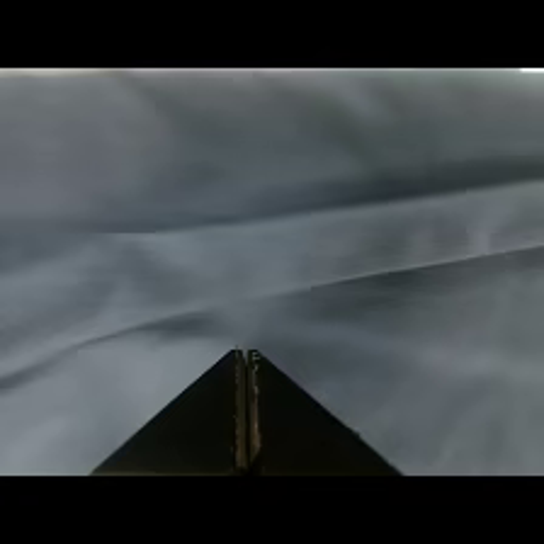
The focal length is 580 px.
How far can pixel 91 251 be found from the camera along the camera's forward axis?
8.53 inches

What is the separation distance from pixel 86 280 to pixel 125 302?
1.9 cm

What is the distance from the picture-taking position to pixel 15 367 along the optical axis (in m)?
0.205

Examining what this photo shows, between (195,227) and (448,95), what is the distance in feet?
0.405

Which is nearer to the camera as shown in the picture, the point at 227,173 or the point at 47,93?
the point at 47,93

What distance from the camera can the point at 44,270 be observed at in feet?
0.677

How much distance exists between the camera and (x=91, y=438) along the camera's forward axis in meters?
0.231

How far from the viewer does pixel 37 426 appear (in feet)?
0.704

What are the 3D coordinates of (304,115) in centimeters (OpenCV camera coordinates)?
(2.3, -7.4, 25.9)

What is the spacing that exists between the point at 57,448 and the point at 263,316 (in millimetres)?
100

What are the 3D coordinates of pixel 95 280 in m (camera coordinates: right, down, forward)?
(-0.059, 0.000, 0.220)

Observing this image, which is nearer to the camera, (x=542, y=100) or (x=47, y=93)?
(x=47, y=93)

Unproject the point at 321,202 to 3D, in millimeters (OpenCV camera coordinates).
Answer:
(30, -35, 258)

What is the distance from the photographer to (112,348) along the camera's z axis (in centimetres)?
23.0

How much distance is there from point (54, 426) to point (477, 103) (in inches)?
8.69

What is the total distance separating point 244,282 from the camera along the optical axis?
258 mm

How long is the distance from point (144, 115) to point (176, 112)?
0.046 feet

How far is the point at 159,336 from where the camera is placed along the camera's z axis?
244mm

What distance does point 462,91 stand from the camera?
0.834ft

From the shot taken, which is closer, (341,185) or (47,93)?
(47,93)
